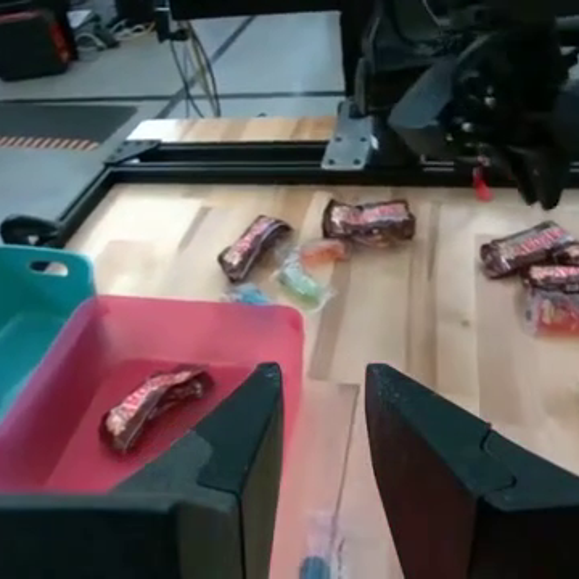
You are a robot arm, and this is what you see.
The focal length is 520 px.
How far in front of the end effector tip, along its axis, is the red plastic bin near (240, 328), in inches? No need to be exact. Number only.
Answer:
11
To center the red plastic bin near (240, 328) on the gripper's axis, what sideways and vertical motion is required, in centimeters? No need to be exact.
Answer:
4 to the left, 11 down
